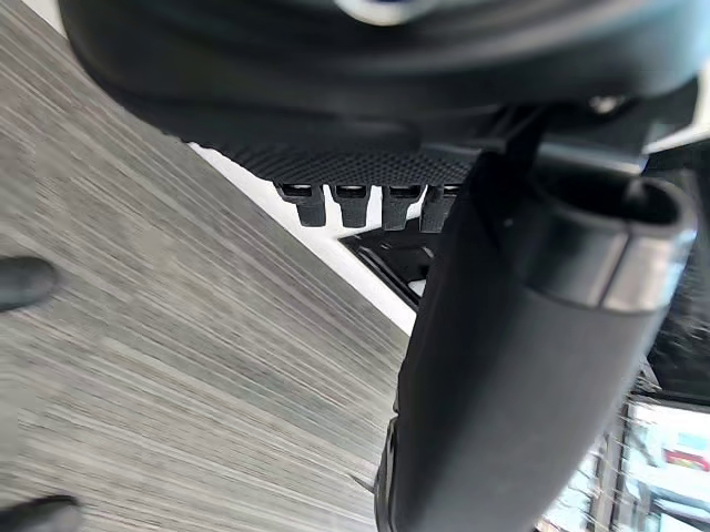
Let me know the depth of the spot at (209, 243). Use a full sentence.
Relative to the camera, the spot at (209, 243) sits at a depth of 602 mm.
Tell me how far it is between the spot at (195, 412) and the spot at (237, 161). Use a full sentence.
The spot at (195, 412) and the spot at (237, 161) sit about 645 mm from each other.
The spot at (43, 206): less than 800 mm from camera?
yes
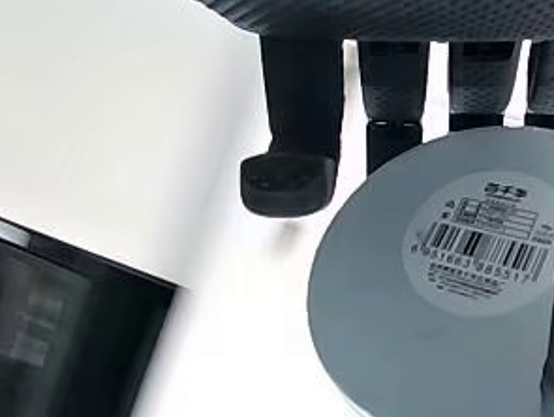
Let me know the depth of the spot at (530, 141). Use a full sentence.
Relative to the camera, the spot at (530, 141) sits at a depth of 109 mm.
Tell me how far it is between the spot at (397, 185) and the spot at (530, 141). Use a full sentence.
The spot at (397, 185) and the spot at (530, 141) sit about 30 mm from each other.
The spot at (333, 233): less than 50 mm from camera?
no
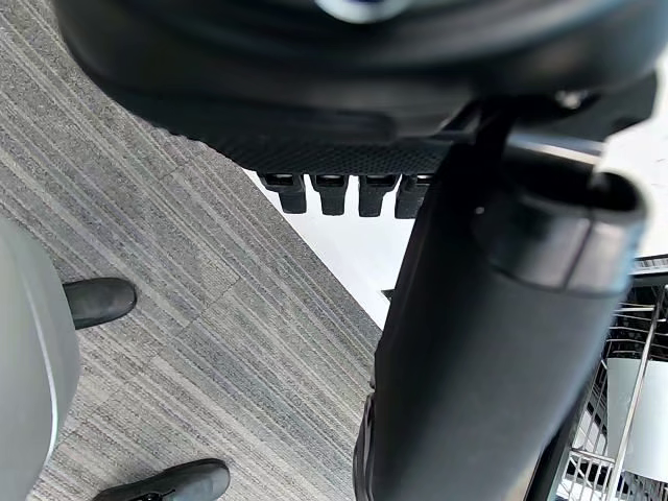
Let me know the depth of the spot at (159, 428). Use a full sentence.
Relative to the camera, the spot at (159, 428) sits at a depth of 508 mm.
Tell me how far it is between the spot at (121, 199) and the spot at (159, 428). Use a full sentence.
The spot at (121, 199) and the spot at (159, 428) sit about 383 mm from each other.
The spot at (266, 392): less than 200 mm from camera?
no
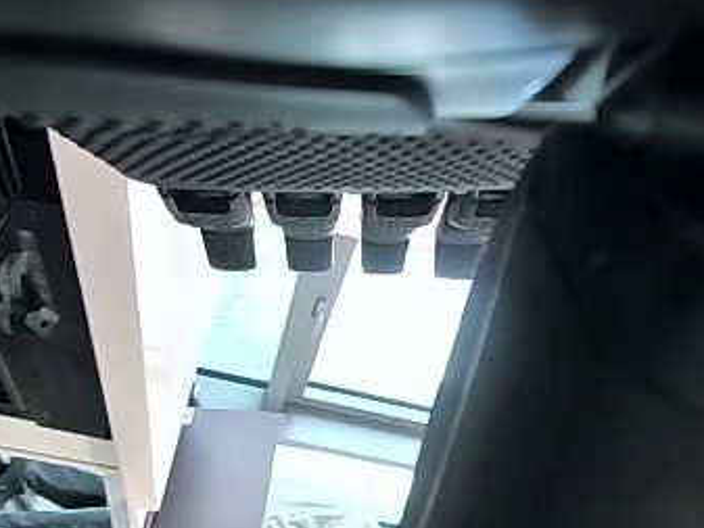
Let me know the depth of the spot at (585, 142). Use a full sentence.
Relative to the camera, the spot at (585, 142) sits at a depth of 51 mm.
Tell me how far it is between the spot at (149, 153) and the spot at (585, 142). Use a full sentence.
The spot at (149, 153) and the spot at (585, 142) sit about 55 mm from each other.
The spot at (427, 138): less than 30 mm from camera?
no
